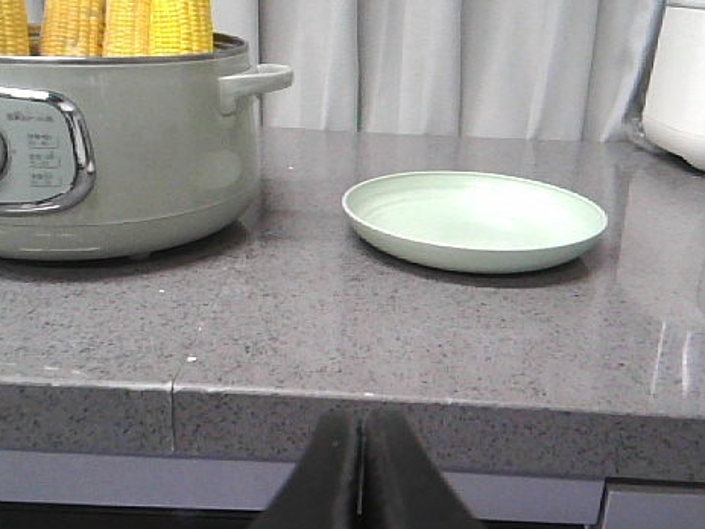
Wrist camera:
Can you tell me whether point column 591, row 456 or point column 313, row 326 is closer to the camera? point column 591, row 456
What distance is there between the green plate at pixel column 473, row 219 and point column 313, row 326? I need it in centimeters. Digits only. 22.6
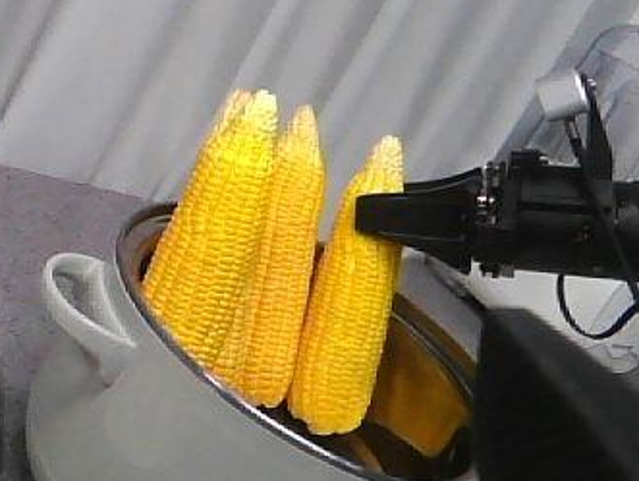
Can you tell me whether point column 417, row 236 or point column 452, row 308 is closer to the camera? point column 417, row 236
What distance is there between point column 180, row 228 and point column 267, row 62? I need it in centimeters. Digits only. 45.7
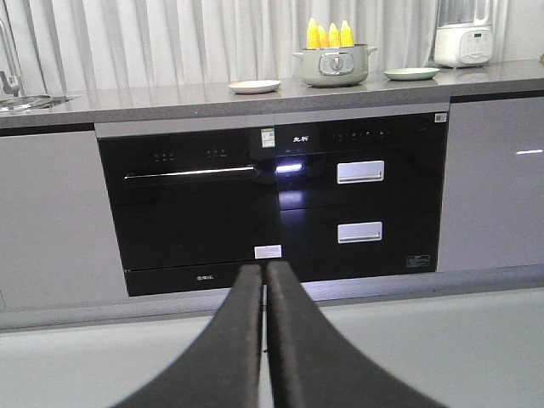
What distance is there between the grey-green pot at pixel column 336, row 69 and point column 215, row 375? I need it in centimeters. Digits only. 146.1
